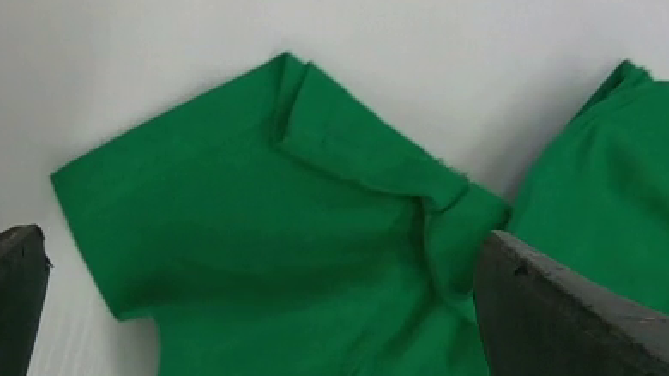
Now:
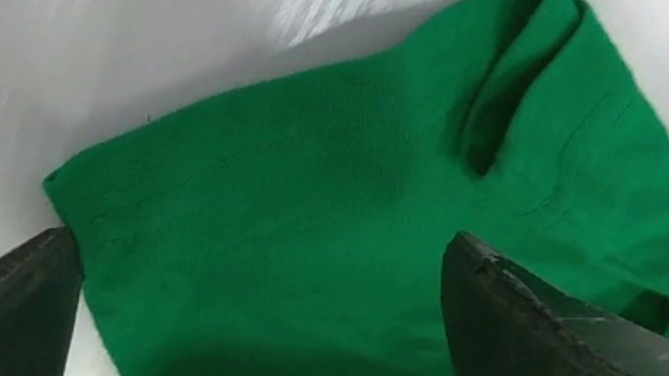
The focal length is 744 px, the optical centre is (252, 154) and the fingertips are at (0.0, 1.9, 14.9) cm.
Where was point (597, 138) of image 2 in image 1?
[338, 121]
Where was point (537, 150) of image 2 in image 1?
[308, 129]
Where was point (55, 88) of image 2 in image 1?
[51, 130]
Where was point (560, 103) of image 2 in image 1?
[312, 107]
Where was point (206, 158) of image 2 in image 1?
[132, 153]
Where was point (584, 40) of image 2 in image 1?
[312, 77]
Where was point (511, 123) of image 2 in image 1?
[289, 119]
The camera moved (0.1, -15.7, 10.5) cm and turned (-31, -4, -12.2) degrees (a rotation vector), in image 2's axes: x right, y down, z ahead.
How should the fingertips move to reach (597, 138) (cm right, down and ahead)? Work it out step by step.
In image 1: (338, 121)
Lens distortion: small
Without the rotation = (338, 121) rotated by (31, 4, 12.2) degrees = (469, -307)
Disparity in y = -307 - 138 = -445 px
Pixels from centre = -307 - 154 = -461 px
Depth = (focal length * move down - pixels from centre * move ahead) / disparity = (744 * (-15.7) - (-461) * 10.5) / (-445) = (-11680.8 - (-4840.5)) / (-445) = -6840.3 / (-445) = 15.4 cm
Right of the camera = (x - centre x) * depth / focal length = (597 - 252) * 15.4 / 744 = 7.1 cm
Down from the camera = (y - centre y) * depth / focal length = (138 - 154) * 15.4 / 744 = -0.3 cm
Offset = (right, down, depth) - fingertips = (7.1, -0.3, 15.4) - (0.0, 1.9, 14.9) = (7.1, -2.2, 0.5) cm
Between the fingers? no
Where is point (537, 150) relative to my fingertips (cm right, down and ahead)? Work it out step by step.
In image 1: (308, 129)
Lens distortion: small
Without the rotation = (308, 129) rotated by (31, 4, 12.2) degrees = (431, -304)
Disparity in y = -304 - 150 = -454 px
Pixels from centre = -304 - 154 = -458 px
Depth = (focal length * move down - pixels from centre * move ahead) / disparity = (744 * (-15.7) - (-458) * 10.5) / (-454) = (-11680.8 - (-4809)) / (-454) = -6871.8 / (-454) = 15.1 cm
Right of the camera = (x - centre x) * depth / focal length = (537 - 252) * 15.1 / 744 = 5.8 cm
Down from the camera = (y - centre y) * depth / focal length = (150 - 154) * 15.1 / 744 = -0.1 cm
Offset = (right, down, depth) - fingertips = (5.8, -0.1, 15.1) - (0.0, 1.9, 14.9) = (5.8, -2.0, 0.2) cm
Between the fingers? no
